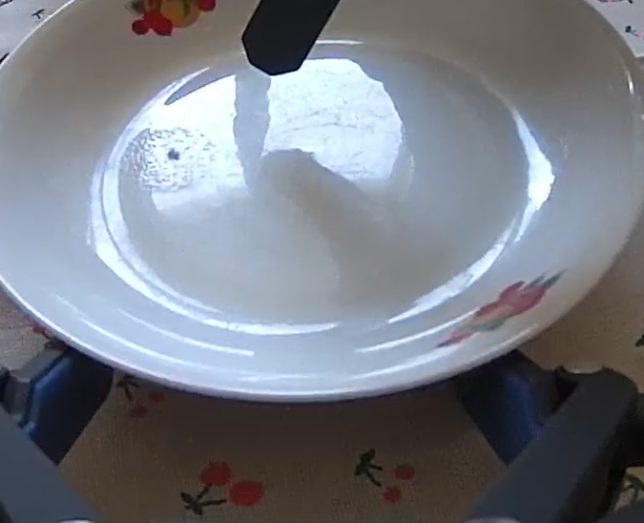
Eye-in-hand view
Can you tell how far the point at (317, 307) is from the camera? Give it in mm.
163 mm
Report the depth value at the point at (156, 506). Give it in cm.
14.6 cm
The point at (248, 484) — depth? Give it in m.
0.150 m
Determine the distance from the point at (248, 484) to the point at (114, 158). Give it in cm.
9.7 cm
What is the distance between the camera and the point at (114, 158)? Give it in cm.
19.1 cm
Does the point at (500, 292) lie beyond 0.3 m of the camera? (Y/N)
N
